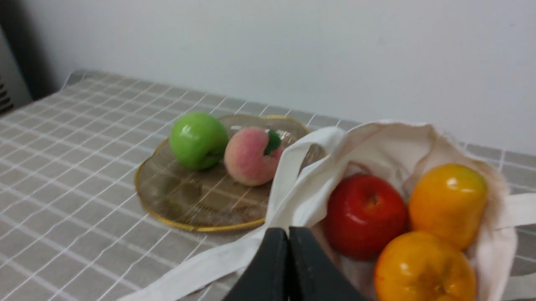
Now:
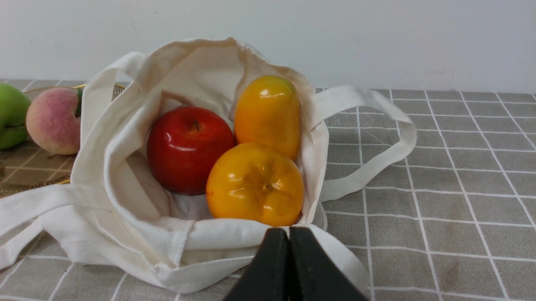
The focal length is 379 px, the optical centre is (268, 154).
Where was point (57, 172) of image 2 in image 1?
[240, 200]
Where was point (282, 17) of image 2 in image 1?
[471, 76]
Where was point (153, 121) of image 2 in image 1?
[335, 187]
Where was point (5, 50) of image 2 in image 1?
[207, 72]
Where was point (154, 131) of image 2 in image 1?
[334, 196]
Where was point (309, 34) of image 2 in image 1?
[499, 96]
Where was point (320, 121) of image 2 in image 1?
[509, 226]
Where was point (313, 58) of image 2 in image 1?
[497, 119]
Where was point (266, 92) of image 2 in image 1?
[454, 182]
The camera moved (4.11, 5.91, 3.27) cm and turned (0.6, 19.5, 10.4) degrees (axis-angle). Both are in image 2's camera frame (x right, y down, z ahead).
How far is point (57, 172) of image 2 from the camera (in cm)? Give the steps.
In image 1: (240, 200)
Lens distortion: small
Without the rotation = (240, 200) rotated by (-0.6, -19.5, -10.4) degrees = (112, 225)
Parallax in x = 112 - 57 = 55 px
Pixels from centre = 112 - 268 = -156 px
Depth = (focal length × move right - pixels from centre × move ahead) / parallax = (379 × 4.11 - (-156) × 3.27) / 55 = (1557.69 - (-510.12)) / 55 = 2067.81 / 55 = 37.6 cm
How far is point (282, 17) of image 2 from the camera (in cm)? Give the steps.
In image 1: (471, 76)
Lens distortion: small
Without the rotation = (471, 76) rotated by (-0.6, -19.5, -10.4) degrees = (312, 67)
Parallax in y = 67 - 17 = 50 px
Pixels from centre = 67 - 154 = -87 px
Depth = (focal length × move down - pixels from centre × move ahead) / parallax = (379 × 5.91 - (-87) × 3.27) / 50 = (2239.89 - (-284.49)) / 50 = 2524.38 / 50 = 50.5 cm
